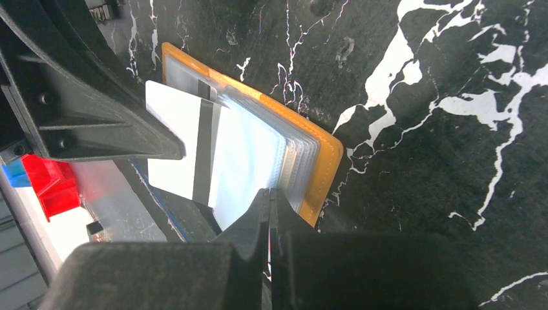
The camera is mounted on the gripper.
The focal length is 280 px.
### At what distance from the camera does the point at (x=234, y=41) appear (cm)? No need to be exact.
Around 16 centimetres.

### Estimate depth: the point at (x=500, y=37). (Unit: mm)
It's 83 millimetres away.

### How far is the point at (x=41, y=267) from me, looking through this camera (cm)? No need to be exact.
Its depth is about 189 centimetres.

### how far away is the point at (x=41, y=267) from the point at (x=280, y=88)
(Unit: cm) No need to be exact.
It comes to 248 centimetres.

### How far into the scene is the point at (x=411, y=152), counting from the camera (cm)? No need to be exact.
Looks like 11 centimetres.

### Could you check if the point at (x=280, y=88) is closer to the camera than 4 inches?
no

